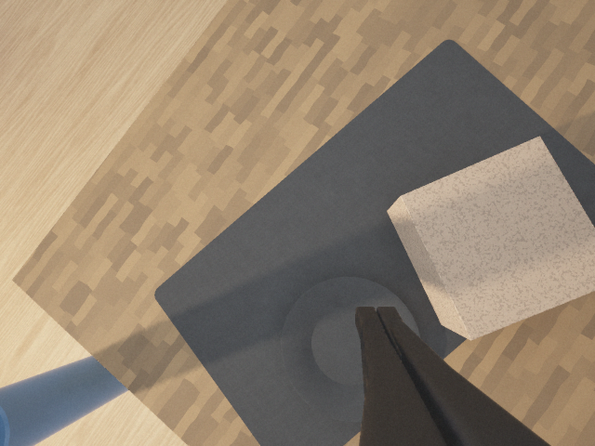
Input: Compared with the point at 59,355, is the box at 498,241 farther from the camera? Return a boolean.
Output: false
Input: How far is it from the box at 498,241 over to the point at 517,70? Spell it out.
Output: two hundred forty-four millimetres
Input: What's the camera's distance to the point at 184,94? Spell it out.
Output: four hundred forty-eight millimetres
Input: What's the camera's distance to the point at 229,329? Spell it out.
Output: three hundred ninety-five millimetres
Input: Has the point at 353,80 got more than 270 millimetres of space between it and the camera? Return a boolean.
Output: true
